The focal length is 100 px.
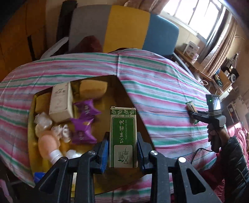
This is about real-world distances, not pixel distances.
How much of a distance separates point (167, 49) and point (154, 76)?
2.237 ft

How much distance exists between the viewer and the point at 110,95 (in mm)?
300

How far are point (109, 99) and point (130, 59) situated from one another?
0.274 meters

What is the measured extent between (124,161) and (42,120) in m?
0.220

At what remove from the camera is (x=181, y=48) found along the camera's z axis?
3.277 ft

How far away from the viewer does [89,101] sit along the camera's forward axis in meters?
0.224

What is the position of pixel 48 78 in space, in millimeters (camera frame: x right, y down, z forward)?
(-304, -122, 291)

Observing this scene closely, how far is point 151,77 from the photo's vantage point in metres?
0.410

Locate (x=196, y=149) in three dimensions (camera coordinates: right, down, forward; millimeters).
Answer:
(277, 152, 256)

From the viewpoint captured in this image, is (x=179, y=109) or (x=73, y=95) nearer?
(x=73, y=95)

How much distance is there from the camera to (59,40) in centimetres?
55.6

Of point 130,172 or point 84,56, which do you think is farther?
point 84,56

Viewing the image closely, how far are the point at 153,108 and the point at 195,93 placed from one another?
0.410 metres

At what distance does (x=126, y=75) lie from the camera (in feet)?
1.221

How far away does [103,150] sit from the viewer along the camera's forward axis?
81mm

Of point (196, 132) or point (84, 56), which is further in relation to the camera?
point (84, 56)

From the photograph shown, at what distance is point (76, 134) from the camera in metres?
0.188

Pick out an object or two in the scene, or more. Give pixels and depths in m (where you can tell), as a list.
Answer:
- pinkish bottle (47, 143): 0.151 m
- yellow block (93, 89): 0.230 m
- bright window (200, 14)
- open brown storage box (136, 112)
- green-and-white essential-oil box (123, 137): 0.100 m
- cream carton (61, 102): 0.191 m
